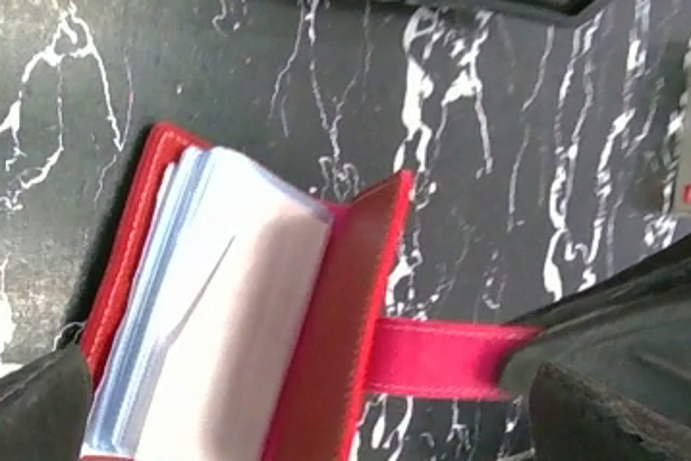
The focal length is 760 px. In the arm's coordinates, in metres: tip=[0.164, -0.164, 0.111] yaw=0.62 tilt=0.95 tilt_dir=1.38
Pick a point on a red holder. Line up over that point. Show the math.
Red holder: pixel (352, 352)
Going straight down, the gripper lands at: (64, 274)
Error right in the picture ≈ 0.051 m
Error up in the picture ≈ -0.019 m
Picture right, in the arm's axes = (cos(yaw), sin(yaw)) = (cos(0.62), sin(0.62)) = (0.814, 0.581)
Picture up, in the arm's axes = (-sin(yaw), cos(yaw)) = (-0.581, 0.814)
Move = error right * picture right + error up * picture up = 0.051 * (0.814, 0.581) + (-0.019) * (-0.581, 0.814) = (0.053, 0.014) m
Goal = tip + move = (0.164, -0.164) + (0.053, 0.014) = (0.217, -0.150) m
Distance to move = sqrt(0.053^2 + 0.014^2) = 0.055 m
Lined up before moving (within 0.02 m)? 0.055 >= 0.02, so no
